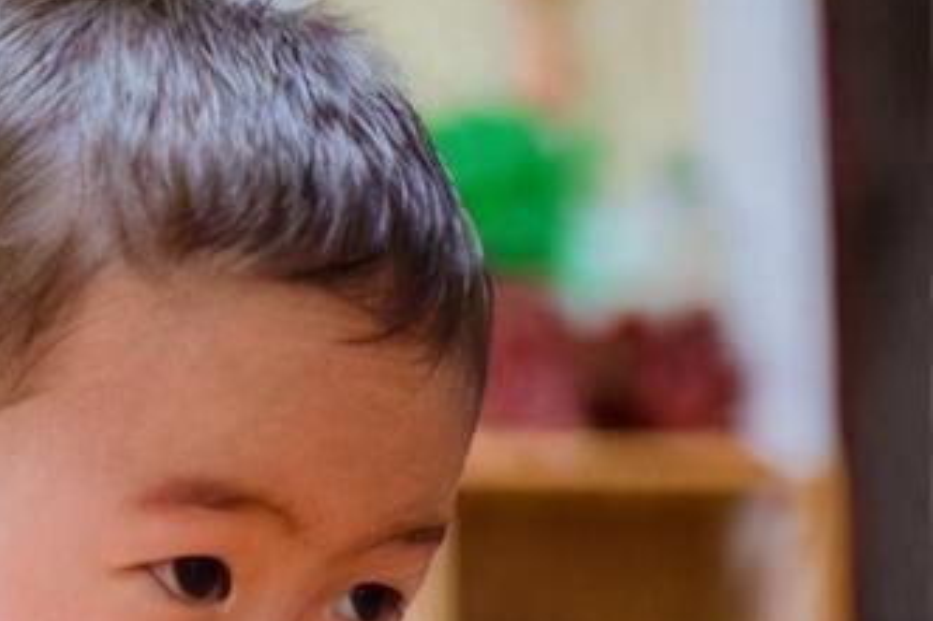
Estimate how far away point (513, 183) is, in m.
2.07
